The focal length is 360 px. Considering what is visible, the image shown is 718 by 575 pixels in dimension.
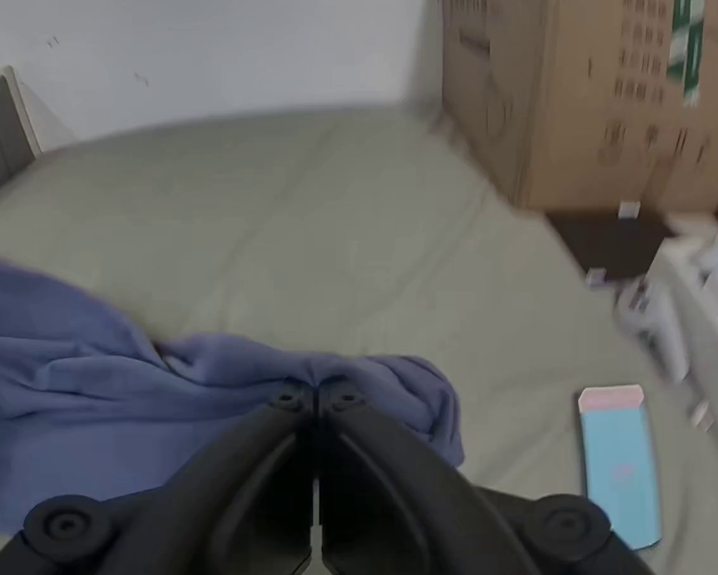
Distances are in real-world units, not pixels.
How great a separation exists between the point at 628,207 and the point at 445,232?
358mm

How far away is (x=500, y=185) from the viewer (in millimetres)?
579

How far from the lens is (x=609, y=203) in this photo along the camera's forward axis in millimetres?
511

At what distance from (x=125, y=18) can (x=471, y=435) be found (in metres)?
1.29

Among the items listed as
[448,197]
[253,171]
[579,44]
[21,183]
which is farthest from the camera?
[21,183]

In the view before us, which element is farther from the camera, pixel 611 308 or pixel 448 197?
pixel 448 197

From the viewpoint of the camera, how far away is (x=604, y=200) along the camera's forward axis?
50.8cm

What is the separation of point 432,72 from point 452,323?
844 mm

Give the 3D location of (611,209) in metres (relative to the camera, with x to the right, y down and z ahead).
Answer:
(0.441, -0.114, 0.521)

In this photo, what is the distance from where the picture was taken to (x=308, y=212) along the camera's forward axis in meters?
0.53

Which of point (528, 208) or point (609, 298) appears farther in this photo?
point (528, 208)

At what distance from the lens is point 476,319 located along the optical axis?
1.260ft

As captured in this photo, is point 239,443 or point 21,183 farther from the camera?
point 21,183

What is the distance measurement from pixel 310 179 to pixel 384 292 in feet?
0.97

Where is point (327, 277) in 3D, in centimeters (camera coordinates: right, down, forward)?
(-3.7, -1.2, 43.2)

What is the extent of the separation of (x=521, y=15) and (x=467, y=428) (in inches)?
21.16

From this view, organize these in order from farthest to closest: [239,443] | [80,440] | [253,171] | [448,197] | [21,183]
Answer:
[21,183] > [253,171] > [448,197] > [80,440] > [239,443]

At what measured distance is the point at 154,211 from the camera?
0.54 m

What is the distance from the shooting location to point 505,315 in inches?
15.20

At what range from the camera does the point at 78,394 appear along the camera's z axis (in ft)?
0.93

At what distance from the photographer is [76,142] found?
3.001 ft

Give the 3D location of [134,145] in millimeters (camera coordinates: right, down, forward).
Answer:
(-619, -380, 806)

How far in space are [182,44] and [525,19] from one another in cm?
93.7
